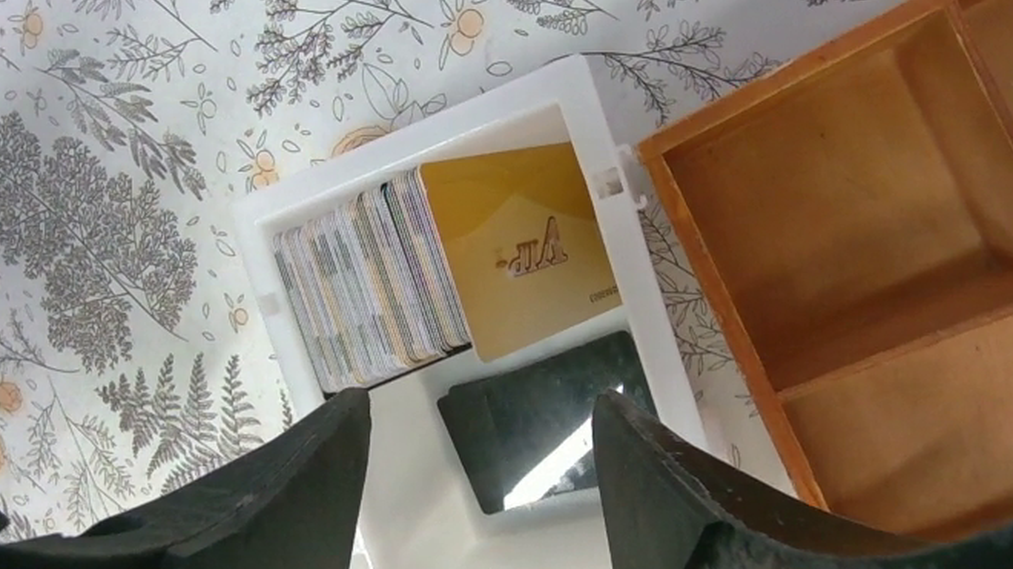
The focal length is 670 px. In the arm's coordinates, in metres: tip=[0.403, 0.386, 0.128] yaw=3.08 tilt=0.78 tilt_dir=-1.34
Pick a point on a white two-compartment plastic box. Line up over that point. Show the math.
White two-compartment plastic box: pixel (456, 566)
Spot straight below the gripper: (537, 351)
Offset right in the picture ≈ -0.039 m
Offset up in the picture ≈ -0.095 m
Picture right, in the arm's axes = (cos(yaw), sin(yaw)) = (cos(3.08), sin(3.08)) = (-0.998, 0.062)
Picture up, in the arm's axes = (-sin(yaw), cos(yaw)) = (-0.062, -0.998)
Move = offset right × picture right + offset up × picture up = -0.039 × (-0.998, 0.062) + (-0.095) × (-0.062, -0.998) = (0.045, 0.092) m
Goal = tip + move = (0.403, 0.386) + (0.045, 0.092) = (0.448, 0.478) m
Length of the move = √(0.045² + 0.092²) = 0.102 m
Lined up before the move (within 0.02 m)? 0.102 ≥ 0.02, so no
